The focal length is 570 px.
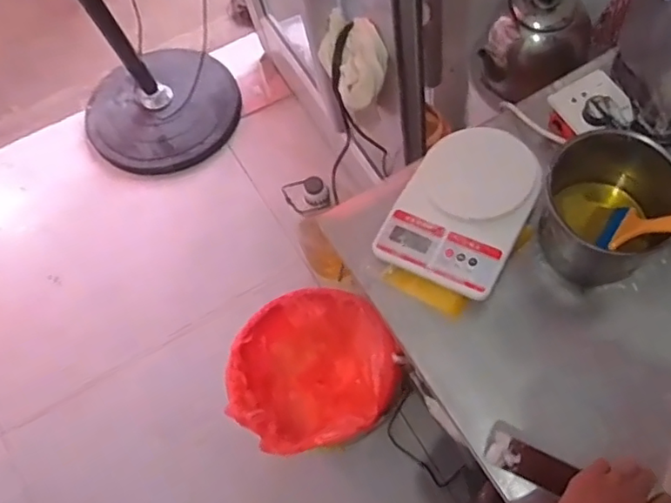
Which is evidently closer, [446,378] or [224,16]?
[446,378]

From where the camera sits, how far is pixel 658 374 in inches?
22.82

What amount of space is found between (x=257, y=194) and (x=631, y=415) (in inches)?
49.69

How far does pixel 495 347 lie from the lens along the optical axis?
63.4cm

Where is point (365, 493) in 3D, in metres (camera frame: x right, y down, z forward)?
(0.075, 0.571, 1.327)

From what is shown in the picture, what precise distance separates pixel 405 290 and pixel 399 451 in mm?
764

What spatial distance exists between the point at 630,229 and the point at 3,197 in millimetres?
1776

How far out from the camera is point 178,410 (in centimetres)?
156.1

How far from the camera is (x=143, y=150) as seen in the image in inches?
69.22

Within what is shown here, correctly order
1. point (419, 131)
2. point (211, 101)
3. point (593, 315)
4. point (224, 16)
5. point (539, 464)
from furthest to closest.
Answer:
point (224, 16) → point (211, 101) → point (419, 131) → point (593, 315) → point (539, 464)

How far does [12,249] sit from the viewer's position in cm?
175.6

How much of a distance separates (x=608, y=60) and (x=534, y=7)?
0.35 meters

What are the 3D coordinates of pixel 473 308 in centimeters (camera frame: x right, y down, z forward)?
(16.6, 6.8, 65.4)

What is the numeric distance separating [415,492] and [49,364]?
965 millimetres

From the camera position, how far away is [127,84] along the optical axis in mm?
1880

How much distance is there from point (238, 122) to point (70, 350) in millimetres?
755

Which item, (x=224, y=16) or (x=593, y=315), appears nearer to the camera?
(x=593, y=315)

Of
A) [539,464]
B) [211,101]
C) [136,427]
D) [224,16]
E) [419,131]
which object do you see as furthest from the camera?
[224,16]

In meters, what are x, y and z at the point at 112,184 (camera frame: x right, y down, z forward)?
(-0.614, -0.189, 1.786)

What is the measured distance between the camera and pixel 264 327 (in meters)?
1.22

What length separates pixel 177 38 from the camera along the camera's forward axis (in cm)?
203.3

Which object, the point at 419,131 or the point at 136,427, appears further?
the point at 136,427

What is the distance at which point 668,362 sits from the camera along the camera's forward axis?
0.58 metres
